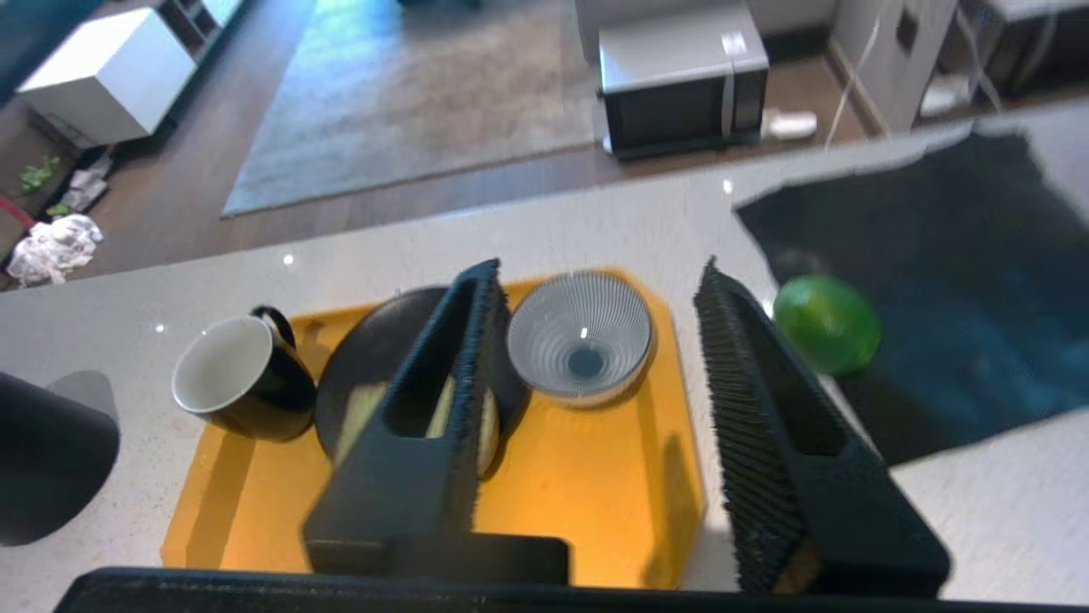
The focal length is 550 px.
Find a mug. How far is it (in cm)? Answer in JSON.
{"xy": [217, 386], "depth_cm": 46.9}
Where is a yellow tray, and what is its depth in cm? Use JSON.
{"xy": [595, 484], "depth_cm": 41.9}
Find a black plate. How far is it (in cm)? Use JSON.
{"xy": [376, 346], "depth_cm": 52.3}
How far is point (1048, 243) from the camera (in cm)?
45.8
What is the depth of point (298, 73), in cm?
265.1
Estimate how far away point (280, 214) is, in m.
2.030
